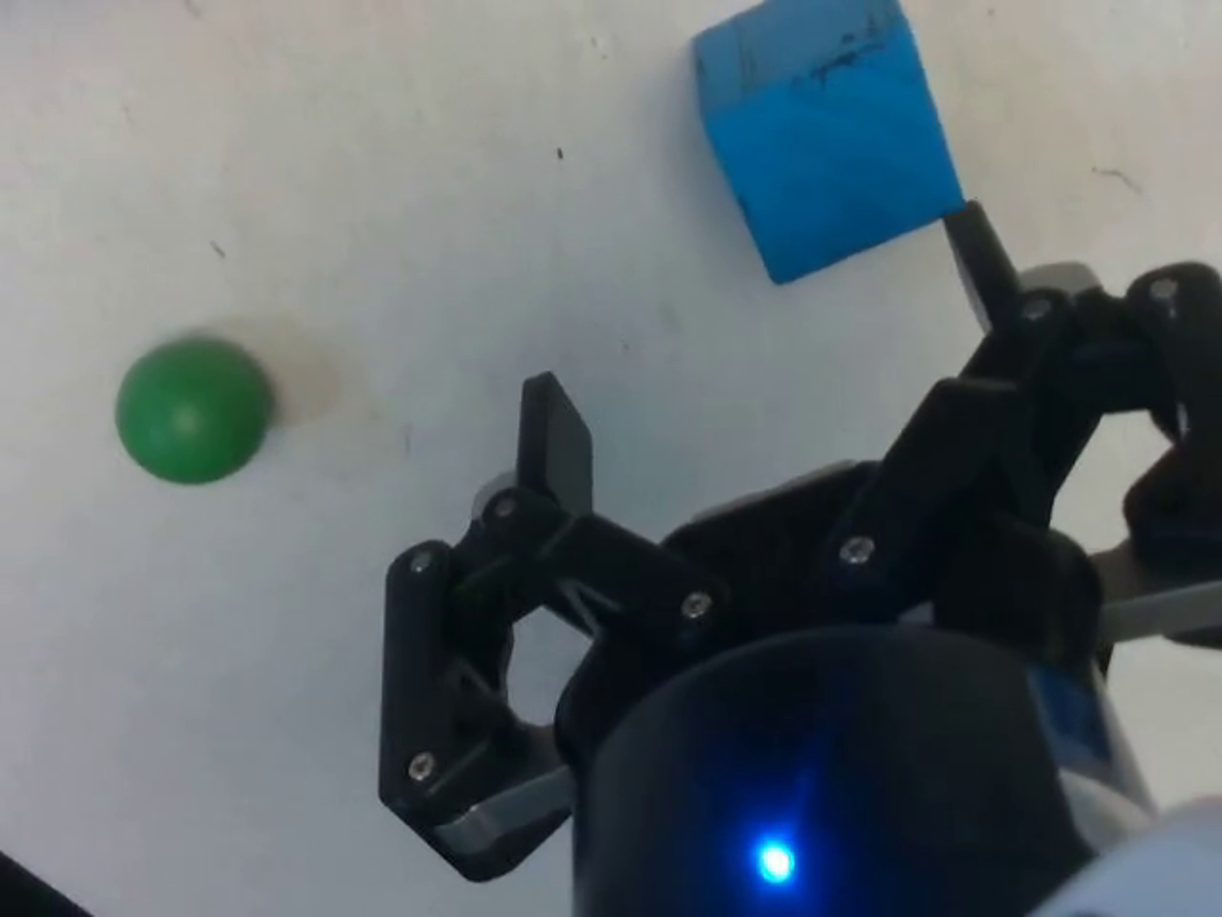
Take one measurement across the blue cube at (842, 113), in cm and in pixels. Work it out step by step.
Real size ≈ 4.8 cm
Endpoints: (721, 165), (927, 78)
Size in the image = √((927 - 721)² + (165 - 78)²) = 224 px
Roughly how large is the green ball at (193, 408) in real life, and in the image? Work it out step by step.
Real size ≈ 4.7 cm
Endpoints: (159, 478), (228, 340)
Size in the image = √((228 - 159)² + (478 - 340)²) = 154 px
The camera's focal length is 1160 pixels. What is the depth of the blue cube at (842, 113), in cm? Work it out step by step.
Distance from the camera = focal length · real size / size in the image = 1160 · 4.8 / 224 = 24.9 cm
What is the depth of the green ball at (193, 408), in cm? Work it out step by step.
Distance from the camera = focal length · real size / size in the image = 1160 · 4.7 / 154 = 35.4 cm
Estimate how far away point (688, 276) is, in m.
0.346
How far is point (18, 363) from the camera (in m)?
0.370
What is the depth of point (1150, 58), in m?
0.304
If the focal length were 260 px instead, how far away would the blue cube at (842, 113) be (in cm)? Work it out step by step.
Distance from the camera = focal length · real size / size in the image = 260 · 4.8 / 224 = 5.6 cm
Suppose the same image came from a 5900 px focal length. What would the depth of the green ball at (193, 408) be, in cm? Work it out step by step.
Distance from the camera = focal length · real size / size in the image = 5900 · 4.7 / 154 = 180.1 cm
